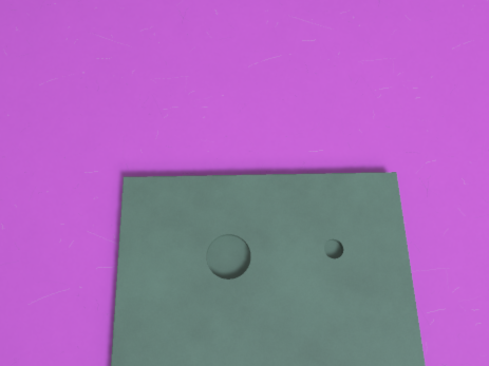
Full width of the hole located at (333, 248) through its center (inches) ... 0.5
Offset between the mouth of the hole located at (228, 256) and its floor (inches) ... 0.3
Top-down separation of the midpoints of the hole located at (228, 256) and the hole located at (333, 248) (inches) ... 2.9
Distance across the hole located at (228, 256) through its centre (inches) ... 1.2
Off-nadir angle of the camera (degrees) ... 17
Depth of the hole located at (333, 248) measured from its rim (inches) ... 0.2
